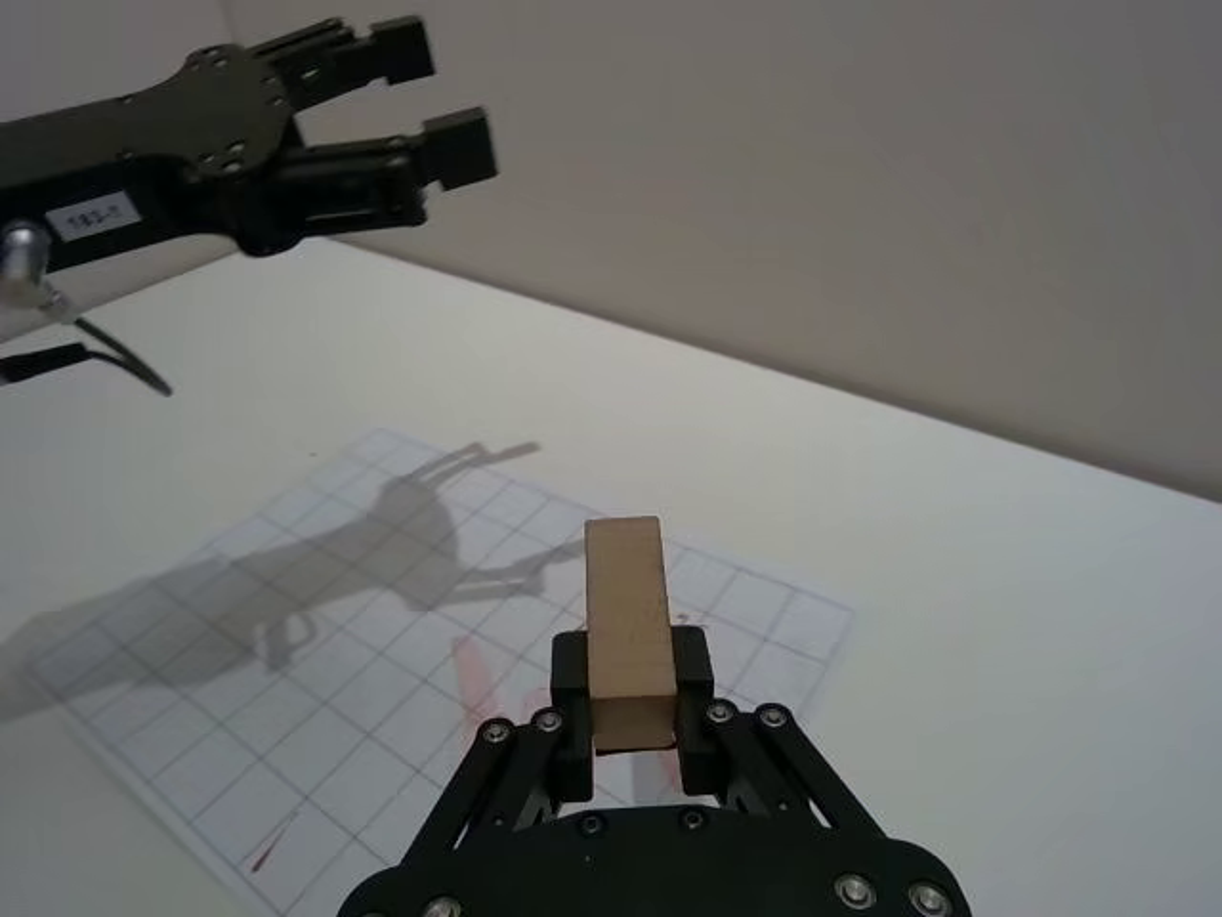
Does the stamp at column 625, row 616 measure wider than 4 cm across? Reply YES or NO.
NO
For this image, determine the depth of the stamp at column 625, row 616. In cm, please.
Around 16.6 cm.
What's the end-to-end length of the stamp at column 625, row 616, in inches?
About 2.0 in.
